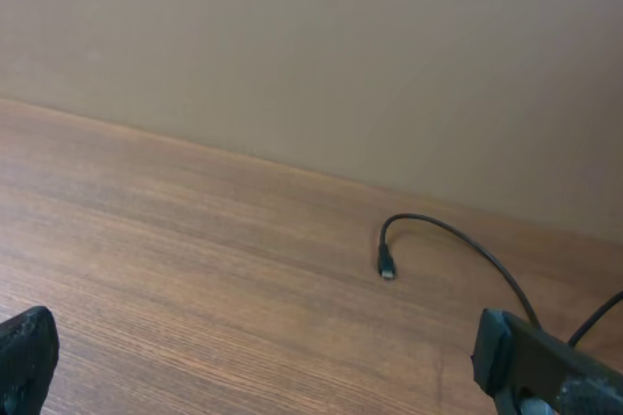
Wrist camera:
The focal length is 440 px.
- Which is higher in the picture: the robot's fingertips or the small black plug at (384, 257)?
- The small black plug at (384, 257).
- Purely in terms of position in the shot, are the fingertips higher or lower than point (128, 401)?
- Higher.
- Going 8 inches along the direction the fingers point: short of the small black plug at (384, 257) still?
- Yep.
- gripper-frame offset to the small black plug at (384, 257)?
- 4.5 inches to the right, then 8.0 inches down, then 12.1 inches forward.
